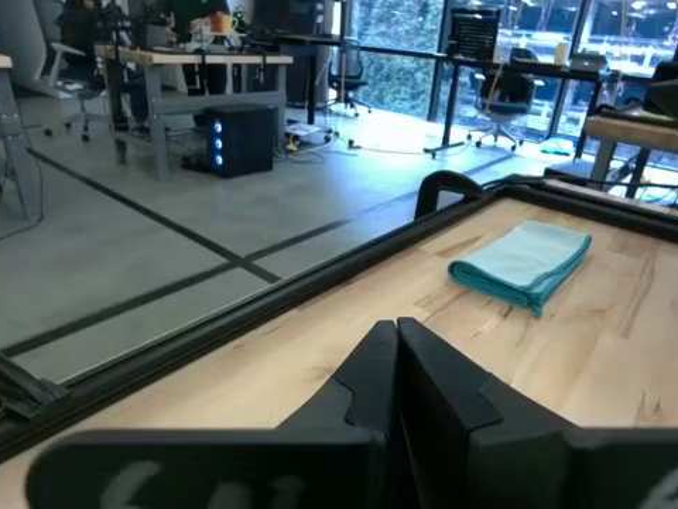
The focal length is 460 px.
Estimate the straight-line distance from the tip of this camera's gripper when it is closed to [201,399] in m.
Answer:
0.24

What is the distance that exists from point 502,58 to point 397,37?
1.34 meters

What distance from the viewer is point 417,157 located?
4353 mm

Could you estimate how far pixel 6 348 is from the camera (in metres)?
1.58

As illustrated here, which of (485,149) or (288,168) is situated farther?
(485,149)

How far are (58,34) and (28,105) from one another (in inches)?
48.97

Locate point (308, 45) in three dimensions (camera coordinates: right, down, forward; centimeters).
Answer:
(-29.1, -200.4, 441.6)

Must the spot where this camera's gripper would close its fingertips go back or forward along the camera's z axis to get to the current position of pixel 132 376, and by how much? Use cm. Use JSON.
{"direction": "forward", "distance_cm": 20.1}

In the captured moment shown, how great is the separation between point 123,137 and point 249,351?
3633mm

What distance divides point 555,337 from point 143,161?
12.384 ft

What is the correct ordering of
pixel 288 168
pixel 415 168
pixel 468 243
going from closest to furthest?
pixel 468 243 < pixel 288 168 < pixel 415 168

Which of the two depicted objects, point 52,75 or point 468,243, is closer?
point 468,243

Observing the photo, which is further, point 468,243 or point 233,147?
point 233,147

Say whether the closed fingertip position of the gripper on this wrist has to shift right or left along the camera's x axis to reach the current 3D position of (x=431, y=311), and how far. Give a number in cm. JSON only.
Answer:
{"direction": "right", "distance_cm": 7.4}

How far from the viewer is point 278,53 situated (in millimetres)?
3735

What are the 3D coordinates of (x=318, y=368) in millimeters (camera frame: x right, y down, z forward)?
(-15, 86, 345)

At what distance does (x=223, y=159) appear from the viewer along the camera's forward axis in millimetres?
3341

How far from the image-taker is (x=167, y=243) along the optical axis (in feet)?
7.81

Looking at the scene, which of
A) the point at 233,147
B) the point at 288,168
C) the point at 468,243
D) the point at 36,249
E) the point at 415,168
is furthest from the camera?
the point at 415,168

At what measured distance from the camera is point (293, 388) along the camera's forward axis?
324 millimetres

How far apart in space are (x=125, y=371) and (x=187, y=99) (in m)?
3.27

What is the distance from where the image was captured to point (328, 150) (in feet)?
14.34

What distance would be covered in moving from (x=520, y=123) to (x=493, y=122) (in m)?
0.40

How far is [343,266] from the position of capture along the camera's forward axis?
0.47m

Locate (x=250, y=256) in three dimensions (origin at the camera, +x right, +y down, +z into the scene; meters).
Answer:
(-0.441, 0.011, 2.307)

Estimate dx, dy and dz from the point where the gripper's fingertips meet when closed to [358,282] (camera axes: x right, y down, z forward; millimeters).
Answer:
(7, 8, 361)

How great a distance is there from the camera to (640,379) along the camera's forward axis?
358mm
